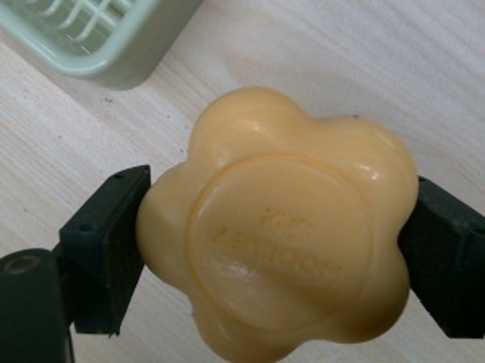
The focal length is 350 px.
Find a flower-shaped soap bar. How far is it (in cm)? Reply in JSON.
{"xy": [273, 217], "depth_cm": 6.9}
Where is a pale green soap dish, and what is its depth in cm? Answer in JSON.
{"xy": [98, 21], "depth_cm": 14.4}
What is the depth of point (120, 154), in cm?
16.7
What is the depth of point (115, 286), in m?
0.071
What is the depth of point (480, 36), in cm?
14.1
